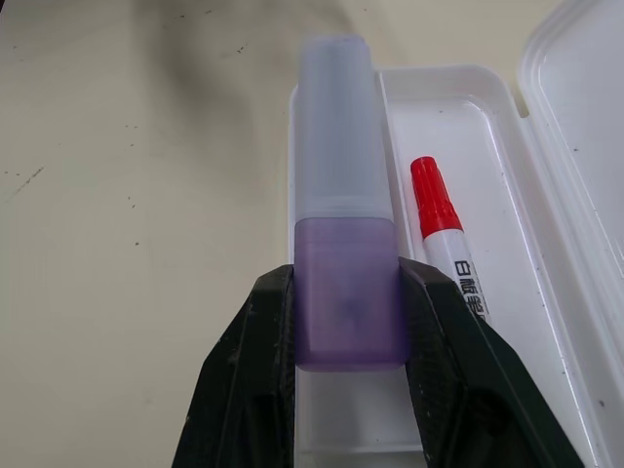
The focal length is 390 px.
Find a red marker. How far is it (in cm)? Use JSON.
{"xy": [447, 251], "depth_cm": 13.2}
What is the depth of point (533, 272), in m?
0.133
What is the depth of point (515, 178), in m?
0.148
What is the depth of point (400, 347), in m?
0.084
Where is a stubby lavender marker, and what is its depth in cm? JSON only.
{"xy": [349, 329], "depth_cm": 8.5}
